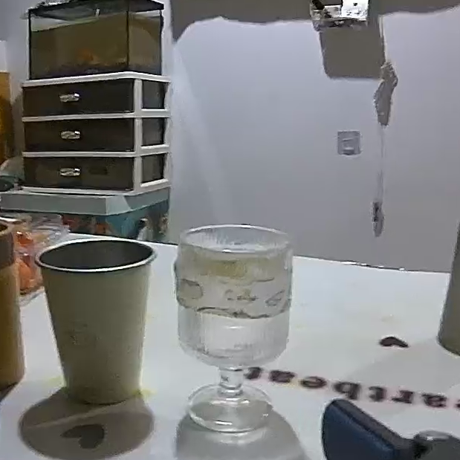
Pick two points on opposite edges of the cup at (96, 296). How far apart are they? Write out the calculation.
Physical size ≈ 12.3 cm
Endpoints: (96, 238), (96, 403)
Size in the image = 403 - 238 = 165 px
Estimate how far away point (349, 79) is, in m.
1.190
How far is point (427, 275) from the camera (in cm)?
65.0
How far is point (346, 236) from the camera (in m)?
1.296
